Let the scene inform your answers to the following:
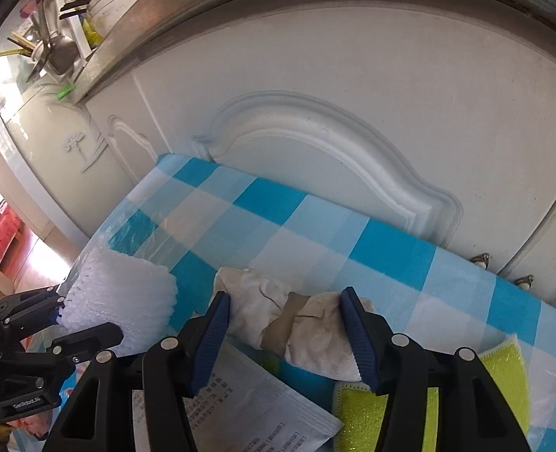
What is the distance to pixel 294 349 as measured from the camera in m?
0.104

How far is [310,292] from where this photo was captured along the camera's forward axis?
15.0 cm

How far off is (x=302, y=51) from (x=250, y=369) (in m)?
0.180

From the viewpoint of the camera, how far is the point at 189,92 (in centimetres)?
19.9

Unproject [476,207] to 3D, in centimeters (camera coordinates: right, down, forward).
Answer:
(13.3, -1.4, 11.8)

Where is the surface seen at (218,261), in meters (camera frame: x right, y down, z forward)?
(-0.047, 0.027, 0.180)

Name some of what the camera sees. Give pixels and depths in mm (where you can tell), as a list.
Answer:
- yellow-green sponge cloth (506, 371)
- white printed packet (247, 417): 87 mm

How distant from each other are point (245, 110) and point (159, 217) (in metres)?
0.138

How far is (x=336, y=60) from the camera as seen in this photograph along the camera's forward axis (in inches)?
4.34

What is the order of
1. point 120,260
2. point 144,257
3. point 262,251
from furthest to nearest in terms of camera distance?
point 144,257 > point 262,251 > point 120,260

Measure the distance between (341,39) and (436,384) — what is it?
0.165 meters

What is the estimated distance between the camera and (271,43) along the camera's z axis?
121 mm

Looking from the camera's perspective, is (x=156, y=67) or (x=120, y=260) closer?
(x=120, y=260)

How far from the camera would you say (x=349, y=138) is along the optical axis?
149mm

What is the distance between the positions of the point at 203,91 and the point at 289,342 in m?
0.214

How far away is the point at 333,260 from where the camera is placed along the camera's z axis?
6.33 inches

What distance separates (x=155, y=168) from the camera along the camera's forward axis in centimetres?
29.3
